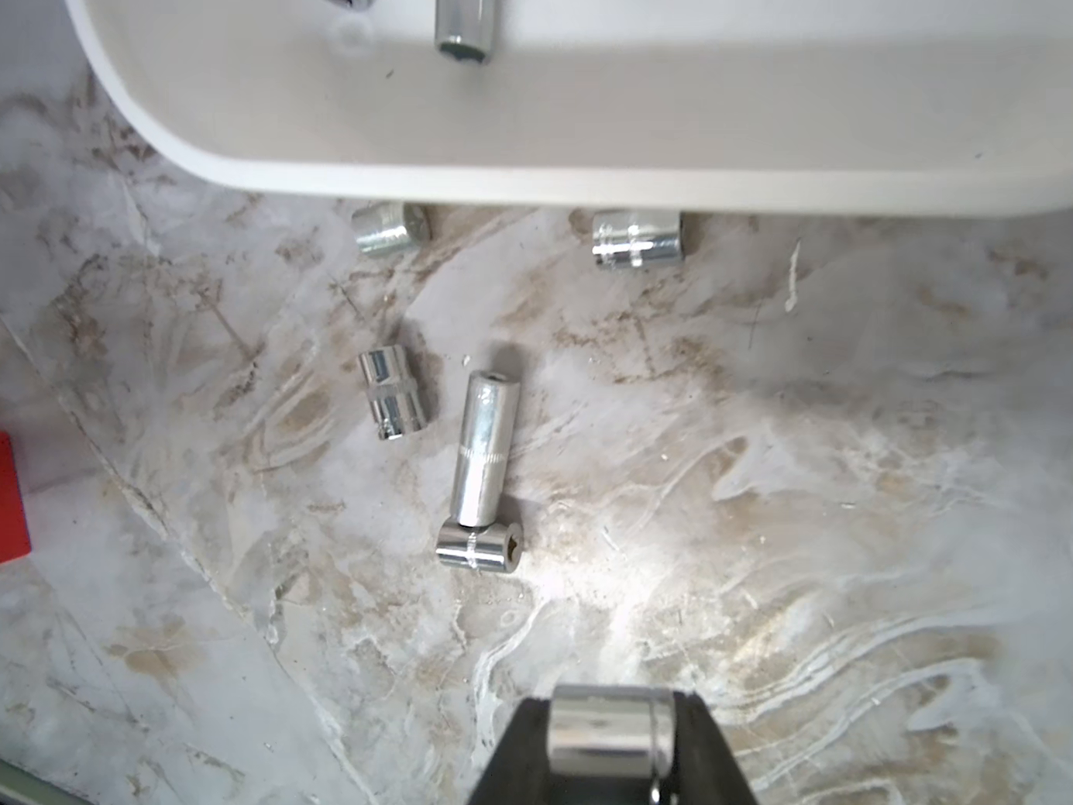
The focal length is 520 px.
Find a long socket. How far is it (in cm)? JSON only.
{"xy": [493, 395], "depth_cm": 17.1}
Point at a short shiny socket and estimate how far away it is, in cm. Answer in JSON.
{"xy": [394, 398], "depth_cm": 18.0}
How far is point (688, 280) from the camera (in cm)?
16.2
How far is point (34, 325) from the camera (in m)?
0.232
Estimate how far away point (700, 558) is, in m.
0.177
